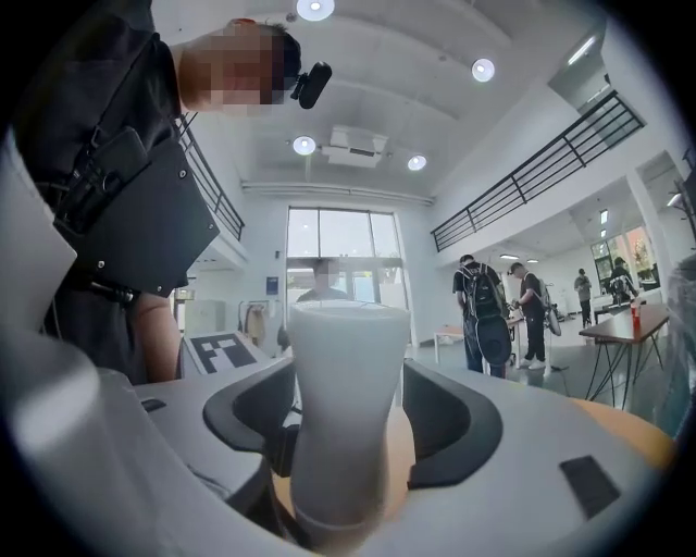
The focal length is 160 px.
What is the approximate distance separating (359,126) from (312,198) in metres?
2.938

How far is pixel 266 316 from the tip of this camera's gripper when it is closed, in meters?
4.864

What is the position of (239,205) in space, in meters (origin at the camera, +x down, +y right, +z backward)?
(-2.400, -3.588, -4.639)

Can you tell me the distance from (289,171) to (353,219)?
304.5 cm

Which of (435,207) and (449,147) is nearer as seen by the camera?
(449,147)

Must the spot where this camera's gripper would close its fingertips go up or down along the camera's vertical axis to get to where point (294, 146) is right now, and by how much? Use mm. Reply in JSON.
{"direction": "up", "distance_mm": 3725}

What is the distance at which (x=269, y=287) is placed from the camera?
15.348ft

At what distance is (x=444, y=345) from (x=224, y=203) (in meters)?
7.853

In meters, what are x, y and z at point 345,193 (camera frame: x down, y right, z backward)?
(-3.102, -0.092, -5.671)

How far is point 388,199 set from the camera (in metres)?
6.261

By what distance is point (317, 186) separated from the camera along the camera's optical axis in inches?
208.42

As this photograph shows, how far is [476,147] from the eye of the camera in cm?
368.7

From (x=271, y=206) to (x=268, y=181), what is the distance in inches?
37.03

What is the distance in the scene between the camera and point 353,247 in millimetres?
5936

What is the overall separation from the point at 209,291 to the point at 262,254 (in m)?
2.092

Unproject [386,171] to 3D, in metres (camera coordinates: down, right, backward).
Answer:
(-4.258, 1.560, -5.856)

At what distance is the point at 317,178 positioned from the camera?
5478 millimetres

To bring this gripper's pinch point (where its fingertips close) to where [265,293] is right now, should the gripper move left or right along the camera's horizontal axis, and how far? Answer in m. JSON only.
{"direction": "left", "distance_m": 2.447}

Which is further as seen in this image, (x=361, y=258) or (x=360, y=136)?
(x=361, y=258)

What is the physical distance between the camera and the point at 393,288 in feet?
19.489

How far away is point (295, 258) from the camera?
5.338 m

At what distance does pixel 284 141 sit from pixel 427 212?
6337 millimetres

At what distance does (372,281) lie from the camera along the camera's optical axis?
229.64 inches

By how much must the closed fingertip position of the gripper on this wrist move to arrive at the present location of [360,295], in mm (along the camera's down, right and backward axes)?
(575, 446, -5522)
